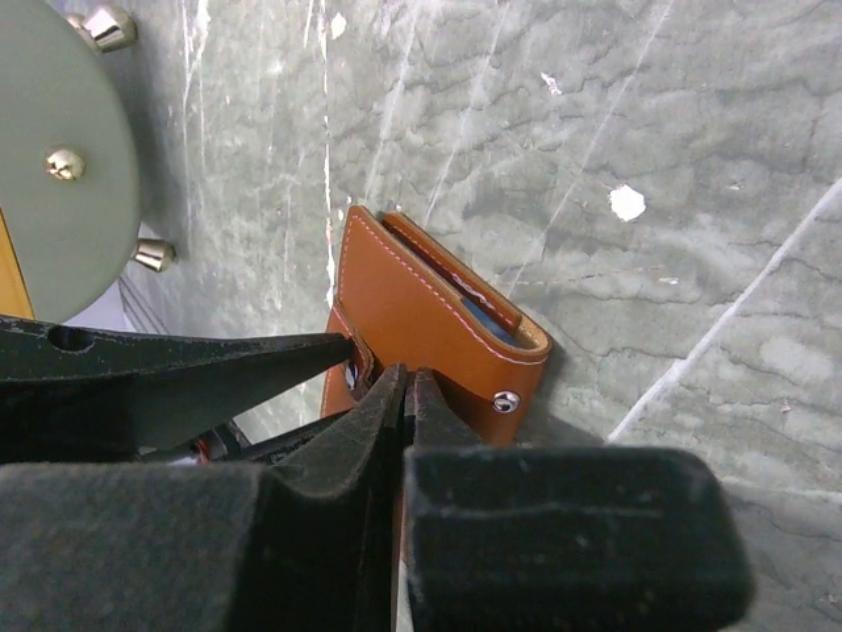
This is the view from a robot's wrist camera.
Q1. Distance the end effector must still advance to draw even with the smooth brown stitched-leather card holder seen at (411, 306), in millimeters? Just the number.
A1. 11

